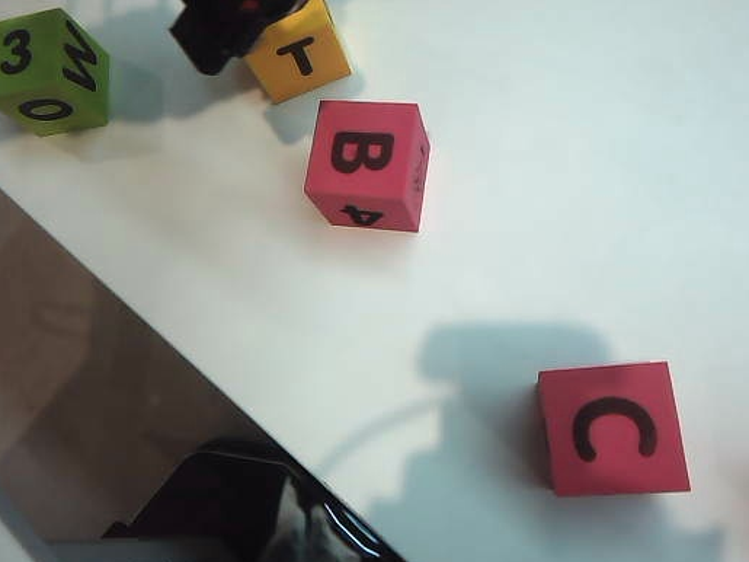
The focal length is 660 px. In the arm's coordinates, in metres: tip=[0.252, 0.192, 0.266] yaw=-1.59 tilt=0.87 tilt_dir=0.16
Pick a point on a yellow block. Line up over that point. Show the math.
Yellow block: pixel (295, 56)
Spot straight below the gripper: (456, 501)
Gap right in the image ≈ -0.080 m
Gap up in the image ≈ 0.231 m
Image right, in the arm's axes = (cos(yaw), sin(yaw)) = (cos(-1.59), sin(-1.59)) = (-0.019, -1.000)
Image up, in the arm's axes = (-sin(yaw), cos(yaw)) = (1.000, -0.019)
Move = gap right * image right + gap up * image up = -0.080 * (-0.019, -1.000) + 0.231 * (1.000, -0.019) = (0.233, 0.076) m
Target = tip + move = (0.252, 0.192) + (0.233, 0.076) = (0.485, 0.268) m
Length of the move = sqrt(0.233^2 + 0.076^2) = 0.245 m
Already lined up (within 0.02 m)? 0.245 >= 0.02, so no
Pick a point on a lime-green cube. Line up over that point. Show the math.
Lime-green cube: pixel (47, 70)
Spot straight below the gripper: (456, 501)
Gap right in the image ≈ -0.223 m
Gap up in the image ≈ 0.229 m
Image right, in the arm's axes = (cos(yaw), sin(yaw)) = (cos(-1.59), sin(-1.59)) = (-0.019, -1.000)
Image up, in the arm's axes = (-sin(yaw), cos(yaw)) = (1.000, -0.019)
Move = gap right * image right + gap up * image up = -0.223 * (-0.019, -1.000) + 0.229 * (1.000, -0.019) = (0.233, 0.219) m
Target = tip + move = (0.252, 0.192) + (0.233, 0.219) = (0.485, 0.411) m
Length of the move = sqrt(0.233^2 + 0.219^2) = 0.320 m
Already lined up (within 0.02 m)? 0.320 >= 0.02, so no
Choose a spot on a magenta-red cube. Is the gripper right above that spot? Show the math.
Magenta-red cube: pixel (370, 150)
Spot straight below the gripper: (456, 501)
Gap right in the image ≈ -0.034 m
Gap up in the image ≈ 0.162 m
Image right, in the arm's axes = (cos(yaw), sin(yaw)) = (cos(-1.59), sin(-1.59)) = (-0.019, -1.000)
Image up, in the arm's axes = (-sin(yaw), cos(yaw)) = (1.000, -0.019)
Move = gap right * image right + gap up * image up = -0.034 * (-0.019, -1.000) + 0.162 * (1.000, -0.019) = (0.163, 0.031) m
Target = tip + move = (0.252, 0.192) + (0.163, 0.031) = (0.415, 0.223) m
Length of the move = sqrt(0.163^2 + 0.031^2) = 0.166 m
Lined up (within 0.02 m)? 0.166 >= 0.02, so no
